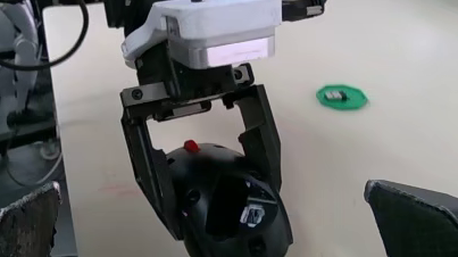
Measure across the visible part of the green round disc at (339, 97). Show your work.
Actual size ~ 4.8 cm
Edges: (317, 97), (366, 97)
Size in the image = 366 - 317 = 49 px
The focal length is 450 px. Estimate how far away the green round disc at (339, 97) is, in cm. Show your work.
Depth = focal length * actual size / size in the image = 450 * 4.8 / 49 = 44.1 cm
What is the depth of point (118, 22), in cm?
26.6
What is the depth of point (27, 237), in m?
0.082
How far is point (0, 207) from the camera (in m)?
0.074
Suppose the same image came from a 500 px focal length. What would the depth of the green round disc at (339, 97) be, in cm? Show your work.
Depth = focal length * actual size / size in the image = 500 * 4.8 / 49 = 49.0 cm
